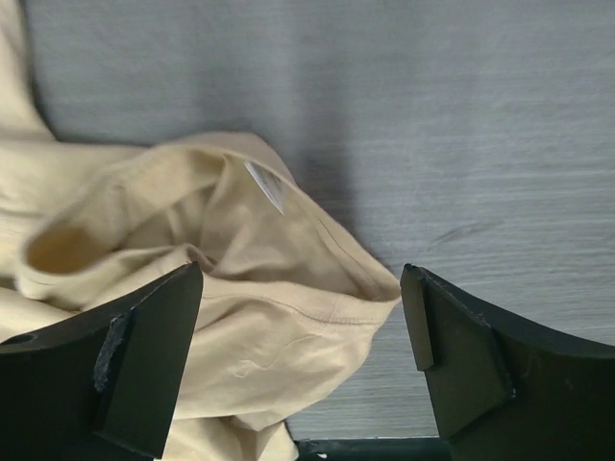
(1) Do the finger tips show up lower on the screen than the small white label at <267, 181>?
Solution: Yes.
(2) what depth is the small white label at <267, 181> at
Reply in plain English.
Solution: The small white label at <267, 181> has a depth from the camera of 0.187 m.
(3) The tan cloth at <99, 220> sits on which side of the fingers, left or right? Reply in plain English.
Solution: Aligning the TCP with the tan cloth requires a shift to the left.
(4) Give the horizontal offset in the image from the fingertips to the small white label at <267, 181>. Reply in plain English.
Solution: Centering the tool tip on the small white label at <267, 181> calls for a sideways translation of 0.018 m left.
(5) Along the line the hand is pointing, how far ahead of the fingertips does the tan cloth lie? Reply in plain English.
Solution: Along the gripper's pointing direction, the tan cloth lies ahead of the fingertips by 0.043 m.
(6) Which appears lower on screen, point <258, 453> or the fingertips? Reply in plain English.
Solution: In the picture, point <258, 453> appears lower than the fingertips.
